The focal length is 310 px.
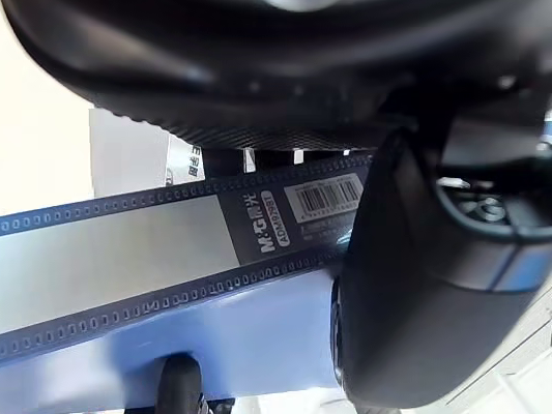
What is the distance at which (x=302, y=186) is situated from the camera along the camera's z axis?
98 millimetres

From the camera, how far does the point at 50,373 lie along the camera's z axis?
79 mm

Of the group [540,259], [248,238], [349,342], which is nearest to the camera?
[540,259]

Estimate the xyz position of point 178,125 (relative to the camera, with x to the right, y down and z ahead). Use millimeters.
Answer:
(-19, -16, 65)

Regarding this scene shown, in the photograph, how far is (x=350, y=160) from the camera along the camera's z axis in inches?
4.08

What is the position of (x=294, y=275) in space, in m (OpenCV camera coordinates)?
(0.005, 0.019, 0.082)

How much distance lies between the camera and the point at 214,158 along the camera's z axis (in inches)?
4.41

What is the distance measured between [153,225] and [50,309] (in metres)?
0.030

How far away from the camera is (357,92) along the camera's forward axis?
48 millimetres

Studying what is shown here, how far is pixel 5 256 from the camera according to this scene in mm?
81

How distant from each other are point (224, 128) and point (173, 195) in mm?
36

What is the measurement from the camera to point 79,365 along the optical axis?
8.0cm

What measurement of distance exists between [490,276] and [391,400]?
4.1 centimetres

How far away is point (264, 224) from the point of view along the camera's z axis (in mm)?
90

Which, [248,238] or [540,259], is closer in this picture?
[540,259]

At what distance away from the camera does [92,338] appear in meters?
0.072

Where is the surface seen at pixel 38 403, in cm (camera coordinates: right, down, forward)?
(-6.8, 5.6, 9.0)

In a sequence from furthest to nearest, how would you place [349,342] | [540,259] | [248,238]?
[248,238] > [349,342] > [540,259]

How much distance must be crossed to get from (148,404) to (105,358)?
4.8cm

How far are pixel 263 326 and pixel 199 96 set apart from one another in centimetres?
7.0

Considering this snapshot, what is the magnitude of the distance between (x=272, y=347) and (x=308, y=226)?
0.051 meters

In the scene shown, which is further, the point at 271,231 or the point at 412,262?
the point at 271,231

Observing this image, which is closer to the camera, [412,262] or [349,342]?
[412,262]
